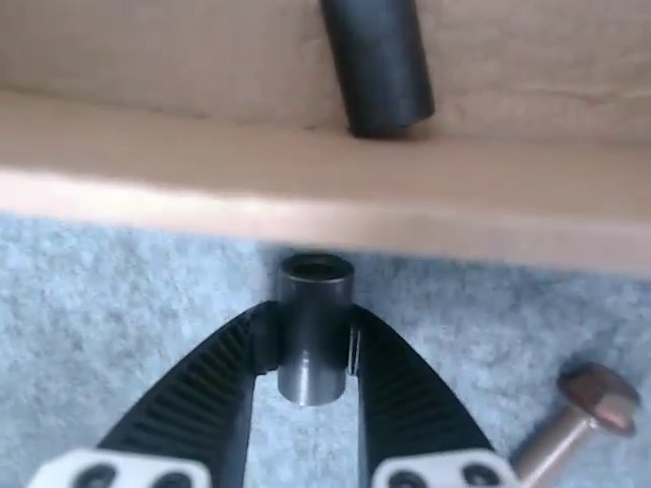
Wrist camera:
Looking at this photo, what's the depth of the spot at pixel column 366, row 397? 9.4 cm
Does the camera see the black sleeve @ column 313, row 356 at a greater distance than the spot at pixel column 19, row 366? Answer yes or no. No
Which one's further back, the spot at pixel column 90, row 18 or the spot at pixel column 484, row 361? The spot at pixel column 484, row 361
